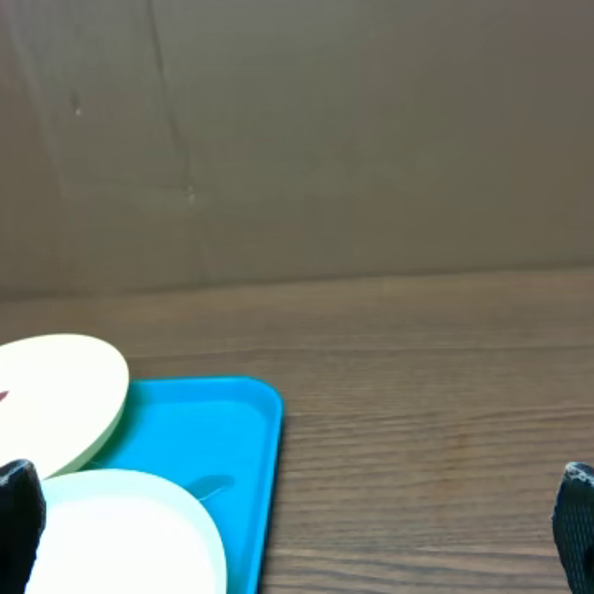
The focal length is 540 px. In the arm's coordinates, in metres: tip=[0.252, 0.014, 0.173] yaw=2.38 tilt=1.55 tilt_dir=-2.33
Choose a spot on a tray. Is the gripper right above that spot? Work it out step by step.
Tray: pixel (198, 429)
Going straight down, the gripper lands: below the picture
Error right in the picture ~ -0.092 m
Error up in the picture ~ 0.241 m
Picture right, in the arm's axes = (cos(yaw), sin(yaw)) = (cos(2.38), sin(2.38)) = (-0.724, 0.690)
Picture up, in the arm's axes = (-sin(yaw), cos(yaw)) = (-0.690, -0.724)
Move = error right * picture right + error up * picture up = -0.092 * (-0.724, 0.690) + 0.241 * (-0.690, -0.724) = (-0.100, -0.238) m
New position = tip + move = (0.252, 0.014) + (-0.100, -0.238) = (0.152, -0.224) m
Length of the move = sqrt((-0.100)**2 + (-0.238)**2) = 0.258 m
Lined up (within 0.02 m)? 0.258 >= 0.02, so no
